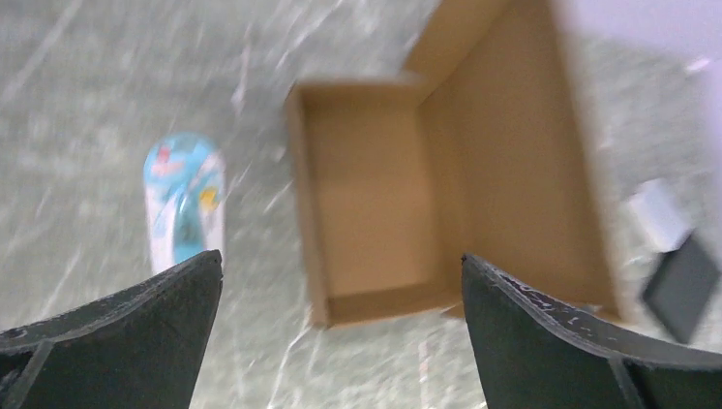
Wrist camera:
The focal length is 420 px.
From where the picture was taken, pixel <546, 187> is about 34 centimetres away.
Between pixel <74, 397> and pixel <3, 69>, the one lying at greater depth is pixel <3, 69>.
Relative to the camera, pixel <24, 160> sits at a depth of 40 centimetres.
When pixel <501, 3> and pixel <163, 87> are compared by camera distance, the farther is pixel <163, 87>.
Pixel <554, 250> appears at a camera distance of 33 centimetres.
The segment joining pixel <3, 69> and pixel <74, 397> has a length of 48 centimetres.
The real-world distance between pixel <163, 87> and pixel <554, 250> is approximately 43 centimetres.
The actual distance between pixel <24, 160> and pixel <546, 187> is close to 48 centimetres.
